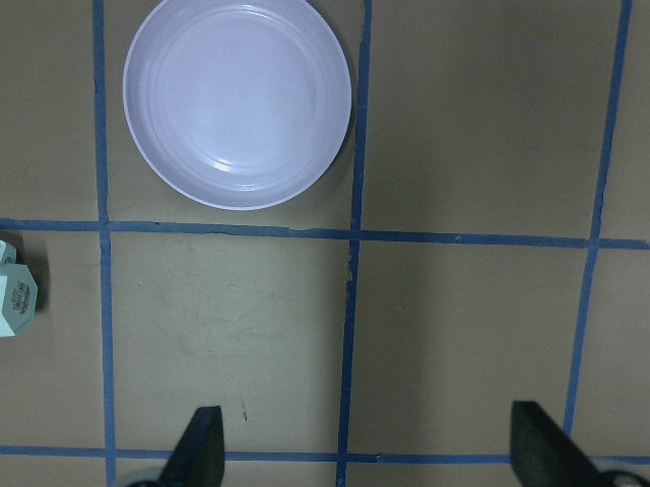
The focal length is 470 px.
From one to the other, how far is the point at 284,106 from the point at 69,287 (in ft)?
0.91

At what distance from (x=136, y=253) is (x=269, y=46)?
234 mm

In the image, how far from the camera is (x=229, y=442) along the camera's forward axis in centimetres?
49.7

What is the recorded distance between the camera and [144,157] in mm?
447

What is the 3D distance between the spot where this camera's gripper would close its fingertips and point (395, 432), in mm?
376

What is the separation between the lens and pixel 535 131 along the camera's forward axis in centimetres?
45.7

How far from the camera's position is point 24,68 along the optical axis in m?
0.43

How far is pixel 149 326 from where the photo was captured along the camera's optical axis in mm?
474

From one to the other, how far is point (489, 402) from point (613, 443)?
0.15 metres

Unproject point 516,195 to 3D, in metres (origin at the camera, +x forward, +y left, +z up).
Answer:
(0.466, -0.187, 0.050)

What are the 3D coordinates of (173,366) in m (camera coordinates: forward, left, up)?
(0.482, 0.158, -0.124)

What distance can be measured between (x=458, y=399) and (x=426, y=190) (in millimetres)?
225

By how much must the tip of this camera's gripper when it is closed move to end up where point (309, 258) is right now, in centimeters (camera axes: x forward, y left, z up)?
(30.8, 3.1, 4.5)

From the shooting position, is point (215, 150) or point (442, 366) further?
point (442, 366)

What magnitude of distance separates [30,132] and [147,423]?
0.31 m

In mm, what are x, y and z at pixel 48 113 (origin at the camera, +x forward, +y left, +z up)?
(437, 260, 123)

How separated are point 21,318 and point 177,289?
0.460ft

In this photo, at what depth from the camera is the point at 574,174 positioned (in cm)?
46.5

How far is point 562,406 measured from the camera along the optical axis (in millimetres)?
505

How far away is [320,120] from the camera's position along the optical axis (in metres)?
0.44

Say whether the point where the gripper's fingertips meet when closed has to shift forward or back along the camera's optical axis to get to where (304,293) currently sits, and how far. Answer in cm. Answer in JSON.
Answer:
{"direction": "forward", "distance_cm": 31.4}

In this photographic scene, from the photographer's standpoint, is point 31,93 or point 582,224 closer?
point 31,93

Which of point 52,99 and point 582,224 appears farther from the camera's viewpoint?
point 582,224

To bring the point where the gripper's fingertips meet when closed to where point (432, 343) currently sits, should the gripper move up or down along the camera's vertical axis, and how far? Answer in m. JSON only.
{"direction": "down", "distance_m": 0.044}

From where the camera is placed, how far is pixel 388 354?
0.49m
